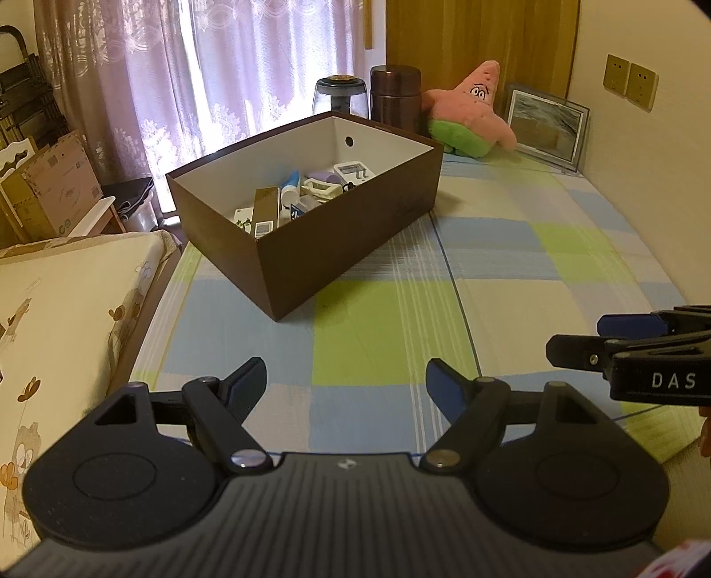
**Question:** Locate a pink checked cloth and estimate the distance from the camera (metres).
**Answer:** I can't answer that: there isn't a pink checked cloth in the photo.

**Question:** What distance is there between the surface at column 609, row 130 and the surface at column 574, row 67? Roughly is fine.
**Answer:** 0.21 metres

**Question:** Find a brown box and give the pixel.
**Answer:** column 338, row 249

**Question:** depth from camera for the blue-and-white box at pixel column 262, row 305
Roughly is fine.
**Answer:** I don't see a blue-and-white box.

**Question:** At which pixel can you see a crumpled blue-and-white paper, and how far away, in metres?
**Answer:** No crumpled blue-and-white paper in view, so I can't say.

